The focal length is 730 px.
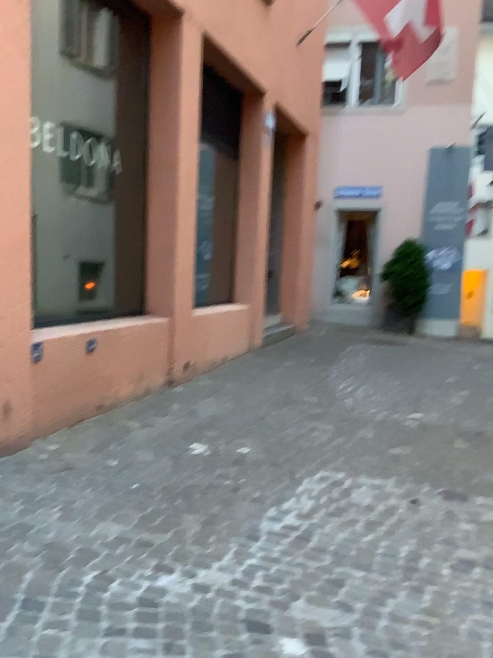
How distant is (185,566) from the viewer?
2.89 meters

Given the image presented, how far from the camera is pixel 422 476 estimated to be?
450 cm

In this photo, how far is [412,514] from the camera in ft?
12.6

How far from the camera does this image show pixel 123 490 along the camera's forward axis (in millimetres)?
3651

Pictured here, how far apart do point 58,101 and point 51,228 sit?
0.75 meters

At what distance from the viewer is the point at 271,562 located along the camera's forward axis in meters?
3.04

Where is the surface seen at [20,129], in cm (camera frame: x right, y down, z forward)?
(-122, -108, 395)

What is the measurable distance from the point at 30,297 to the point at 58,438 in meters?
0.88

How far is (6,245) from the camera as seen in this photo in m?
3.95

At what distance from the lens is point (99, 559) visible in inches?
112

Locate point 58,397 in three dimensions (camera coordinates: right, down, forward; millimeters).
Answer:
(-1199, 436, 4594)

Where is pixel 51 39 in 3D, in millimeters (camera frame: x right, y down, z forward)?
(-1126, -1662, 4251)

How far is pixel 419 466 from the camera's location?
15.4ft

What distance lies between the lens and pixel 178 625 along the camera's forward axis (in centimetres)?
242
